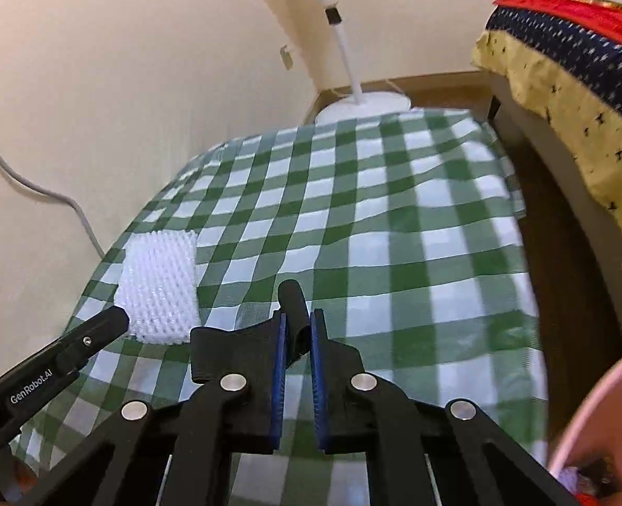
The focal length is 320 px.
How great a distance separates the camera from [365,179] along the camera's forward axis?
1.086 feet

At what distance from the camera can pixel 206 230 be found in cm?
35.9

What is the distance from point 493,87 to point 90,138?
104.8 centimetres

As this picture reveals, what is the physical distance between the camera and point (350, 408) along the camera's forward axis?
7.5 centimetres

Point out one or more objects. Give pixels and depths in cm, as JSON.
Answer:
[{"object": "black strap-like scrap", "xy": [292, 303], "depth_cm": 15.6}]

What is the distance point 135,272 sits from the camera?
204 millimetres

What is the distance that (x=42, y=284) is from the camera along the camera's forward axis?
0.286m

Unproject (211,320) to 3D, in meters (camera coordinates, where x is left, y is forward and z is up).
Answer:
(0.082, 0.254, -0.056)

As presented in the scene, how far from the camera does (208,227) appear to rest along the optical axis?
1.188ft

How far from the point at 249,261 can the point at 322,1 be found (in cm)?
106.9

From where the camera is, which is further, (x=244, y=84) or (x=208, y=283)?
(x=244, y=84)

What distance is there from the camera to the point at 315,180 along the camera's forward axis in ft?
1.183

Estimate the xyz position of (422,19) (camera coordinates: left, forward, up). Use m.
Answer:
(-0.473, 1.010, 0.954)

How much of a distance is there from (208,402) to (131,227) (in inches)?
16.09

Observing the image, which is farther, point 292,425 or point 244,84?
point 244,84

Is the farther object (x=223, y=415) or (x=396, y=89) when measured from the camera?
(x=396, y=89)

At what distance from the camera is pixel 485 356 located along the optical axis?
0.160 meters

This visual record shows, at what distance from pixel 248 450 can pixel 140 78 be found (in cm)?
56.8
